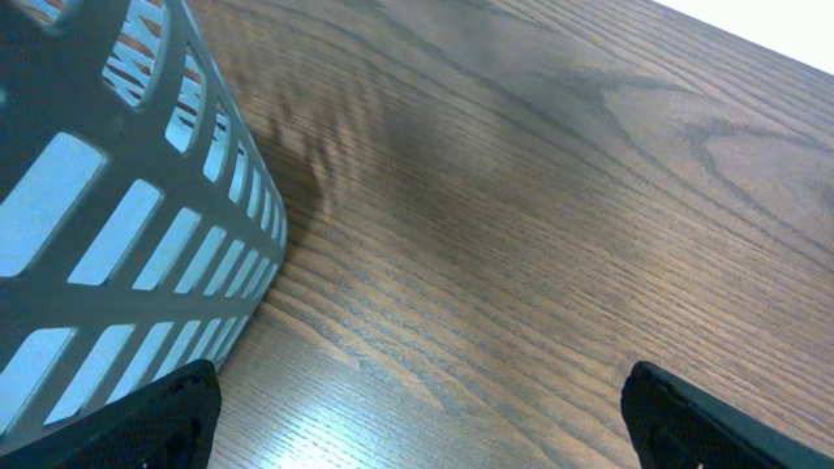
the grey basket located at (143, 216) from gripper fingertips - 3 inches
